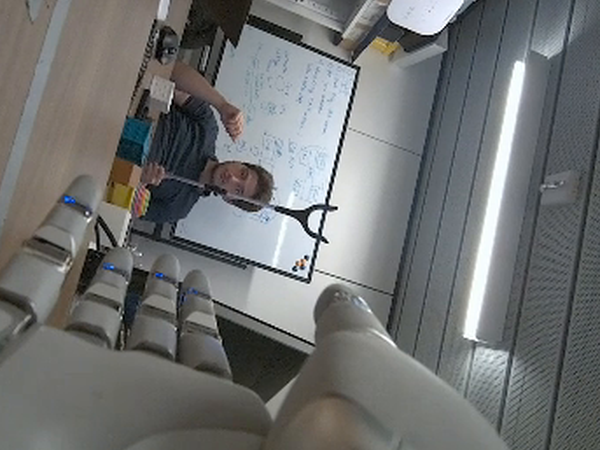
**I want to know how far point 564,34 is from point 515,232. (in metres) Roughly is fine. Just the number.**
0.9

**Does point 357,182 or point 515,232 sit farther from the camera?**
point 357,182

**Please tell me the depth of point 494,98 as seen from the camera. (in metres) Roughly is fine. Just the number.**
2.3

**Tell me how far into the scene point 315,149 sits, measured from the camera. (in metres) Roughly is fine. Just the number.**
2.2

